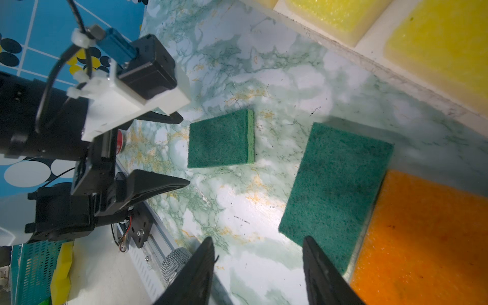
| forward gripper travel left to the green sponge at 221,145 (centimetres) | 16 |
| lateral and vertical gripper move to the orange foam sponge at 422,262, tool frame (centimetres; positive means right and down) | 12, 4 |
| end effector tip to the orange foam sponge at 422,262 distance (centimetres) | 13 |
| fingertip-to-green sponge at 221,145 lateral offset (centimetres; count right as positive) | -5 |
